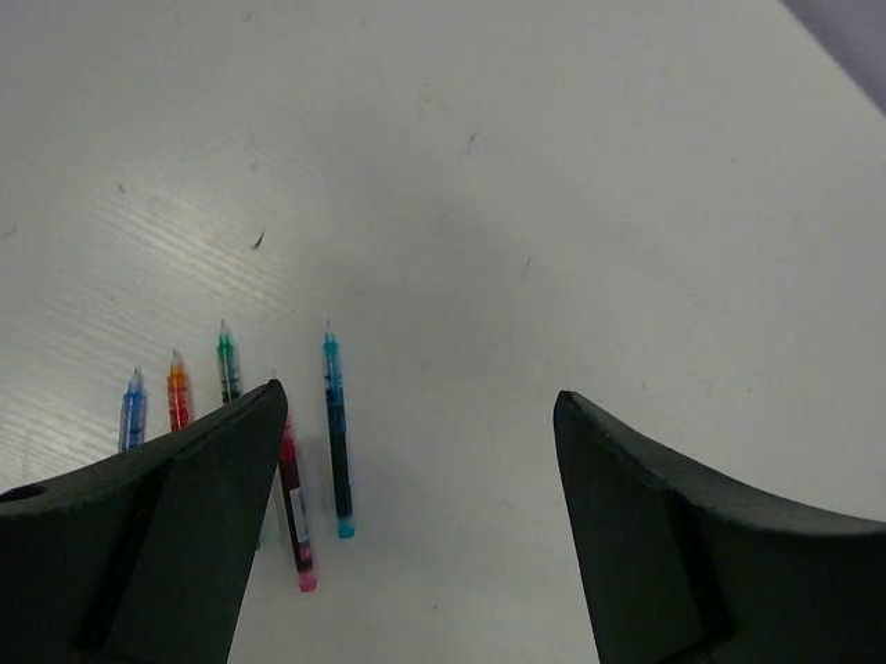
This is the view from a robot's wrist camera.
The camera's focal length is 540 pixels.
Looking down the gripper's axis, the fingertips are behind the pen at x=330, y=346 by 0.108 meters.
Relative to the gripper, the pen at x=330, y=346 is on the left.
